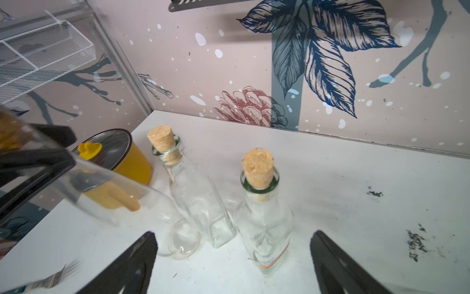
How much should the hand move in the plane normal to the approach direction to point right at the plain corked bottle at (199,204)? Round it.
Move the gripper 5 cm to the left and 8 cm down.
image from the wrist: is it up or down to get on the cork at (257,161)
Up, toward the cork at (257,161).
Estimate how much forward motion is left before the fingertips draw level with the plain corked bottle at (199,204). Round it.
The plain corked bottle at (199,204): 10 cm.
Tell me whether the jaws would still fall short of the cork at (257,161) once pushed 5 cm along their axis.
No
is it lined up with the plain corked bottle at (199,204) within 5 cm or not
No
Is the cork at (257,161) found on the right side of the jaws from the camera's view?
Yes
